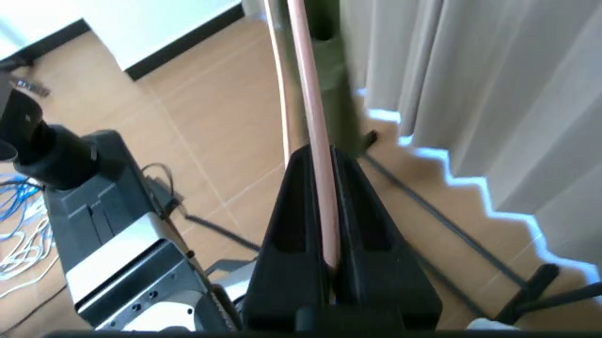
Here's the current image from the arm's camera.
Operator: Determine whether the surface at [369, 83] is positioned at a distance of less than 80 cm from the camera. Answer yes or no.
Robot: No
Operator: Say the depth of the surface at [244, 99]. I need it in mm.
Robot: Depth: 1556 mm.
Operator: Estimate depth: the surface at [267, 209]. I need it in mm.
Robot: Somewhere near 1249 mm.
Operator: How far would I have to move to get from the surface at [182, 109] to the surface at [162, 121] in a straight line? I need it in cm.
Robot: Just about 12.0 cm.
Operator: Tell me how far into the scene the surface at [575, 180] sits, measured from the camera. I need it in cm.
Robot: Somewhere near 77.2 cm.
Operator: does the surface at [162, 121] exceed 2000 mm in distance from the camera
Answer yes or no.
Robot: No
